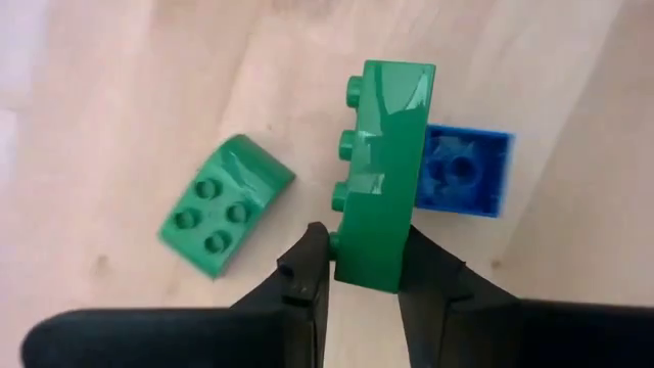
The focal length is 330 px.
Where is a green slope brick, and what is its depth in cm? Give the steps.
Position in the image: (223, 205)
Edge pixels: (183, 256), (264, 150)
Apparent span = sqrt((264 - 183)**2 + (256 - 150)**2) = 133 px
Physical span ~ 5.6 cm
Depth = focal length * physical span / apparent span = 330 * 5.6 / 133 = 13.9 cm
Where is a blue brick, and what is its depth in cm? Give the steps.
Position in the image: (465, 170)
Edge pixels: (457, 212), (470, 129)
Apparent span = sqrt((470 - 457)**2 + (212 - 129)**2) = 84 px
Physical span ~ 3.0 cm
Depth = focal length * physical span / apparent span = 330 * 3.0 / 84 = 11.8 cm
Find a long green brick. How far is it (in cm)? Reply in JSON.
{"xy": [380, 174], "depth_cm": 8.9}
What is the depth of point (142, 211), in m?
0.16
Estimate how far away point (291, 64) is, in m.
0.14
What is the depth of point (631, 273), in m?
0.14
